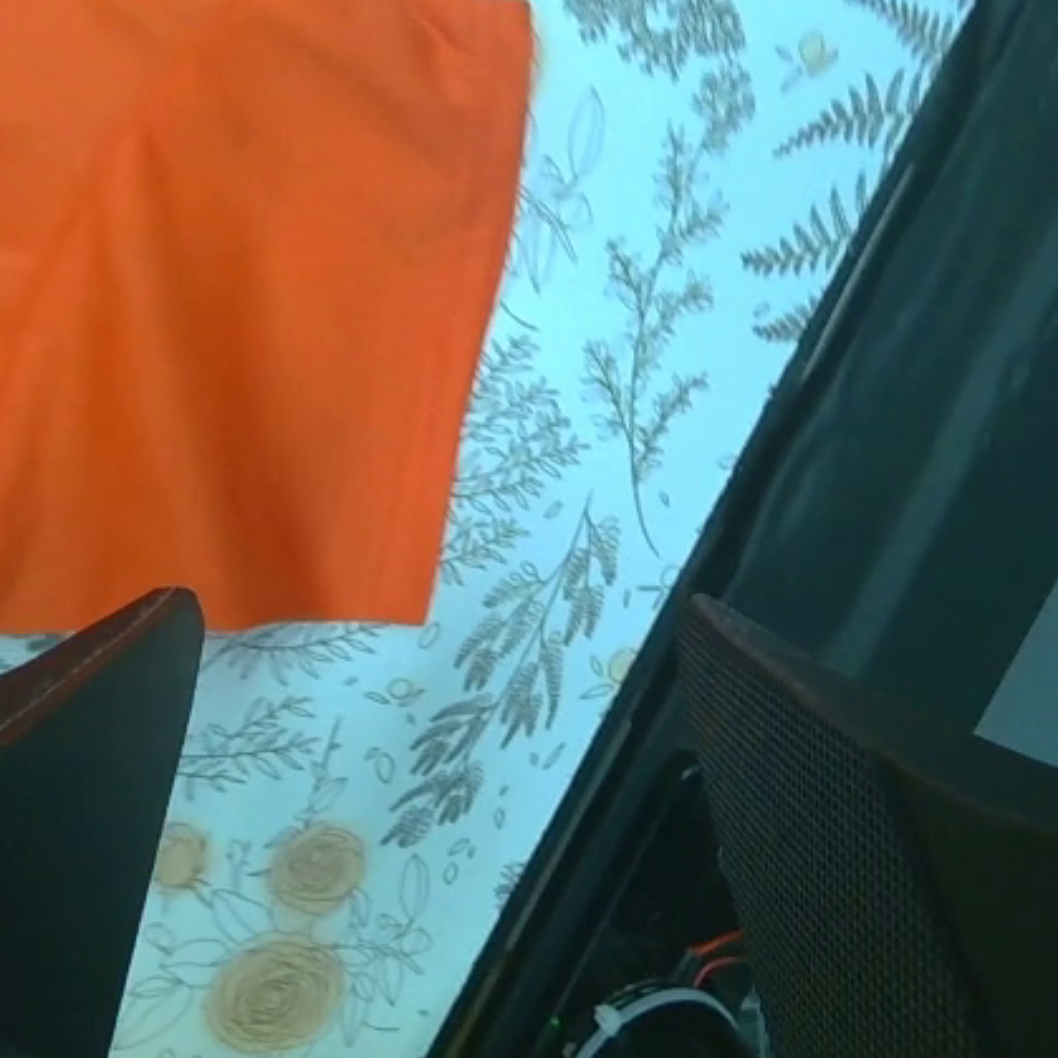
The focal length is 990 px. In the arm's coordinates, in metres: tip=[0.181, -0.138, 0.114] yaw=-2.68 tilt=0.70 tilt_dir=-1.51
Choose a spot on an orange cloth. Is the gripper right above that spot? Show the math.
Orange cloth: pixel (82, 215)
Spot straight below the gripper: (305, 476)
Gap right in the image: about -0.047 m
Gap up in the image: about 0.060 m
Image right, in the arm's axes = (cos(yaw), sin(yaw)) = (cos(-2.68), sin(-2.68)) = (-0.895, -0.445)
Image up, in the arm's axes = (-sin(yaw), cos(yaw)) = (0.445, -0.895)
Move = gap right * image right + gap up * image up = -0.047 * (-0.895, -0.445) + 0.060 * (0.445, -0.895) = (0.069, -0.033) m
Goal = tip + move = (0.181, -0.138) + (0.069, -0.033) = (0.250, -0.171) m
Length of the move = sqrt(0.069^2 + (-0.033)^2) = 0.076 m
Lined up (within 0.02 m)? 0.076 >= 0.02, so no
